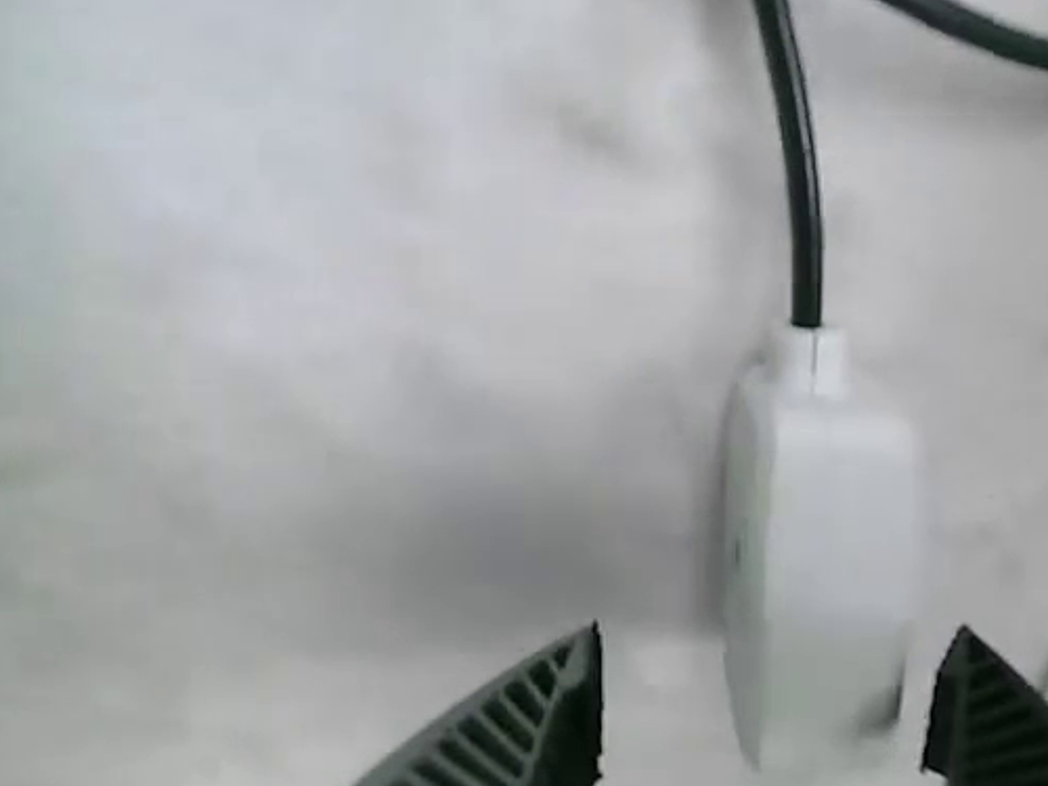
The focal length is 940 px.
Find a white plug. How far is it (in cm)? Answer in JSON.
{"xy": [822, 535], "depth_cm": 11.4}
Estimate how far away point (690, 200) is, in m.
0.117
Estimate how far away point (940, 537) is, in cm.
14.7
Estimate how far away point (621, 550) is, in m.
0.145
